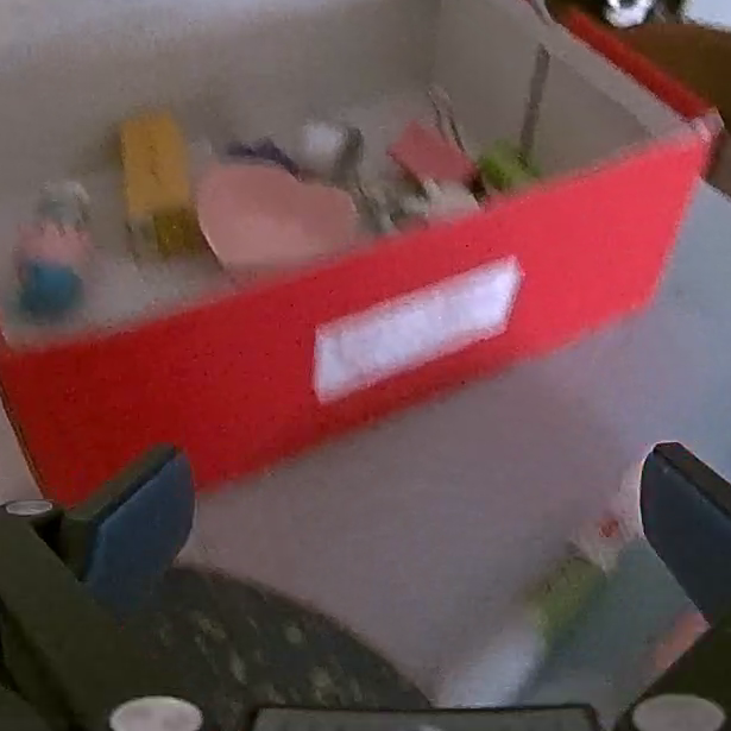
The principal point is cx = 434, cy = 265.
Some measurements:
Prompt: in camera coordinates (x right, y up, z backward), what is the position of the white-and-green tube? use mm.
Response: (51, -118, -282)

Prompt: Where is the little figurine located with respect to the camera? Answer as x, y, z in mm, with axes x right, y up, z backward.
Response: (-157, -3, -361)

